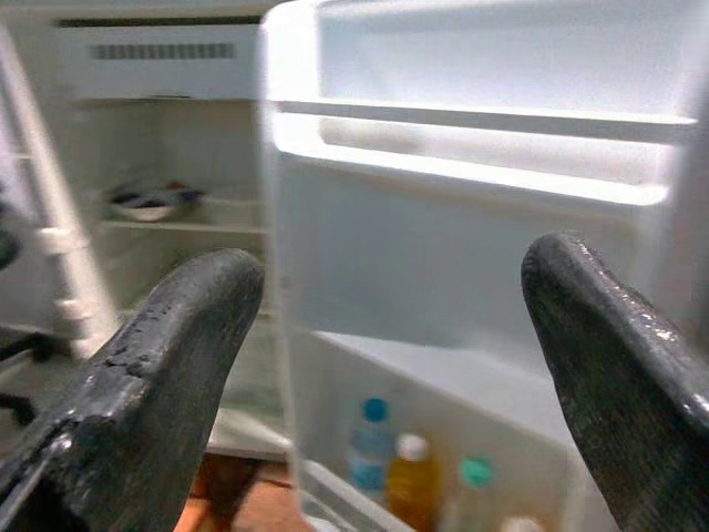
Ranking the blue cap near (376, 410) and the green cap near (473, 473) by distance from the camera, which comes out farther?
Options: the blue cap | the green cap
the blue cap

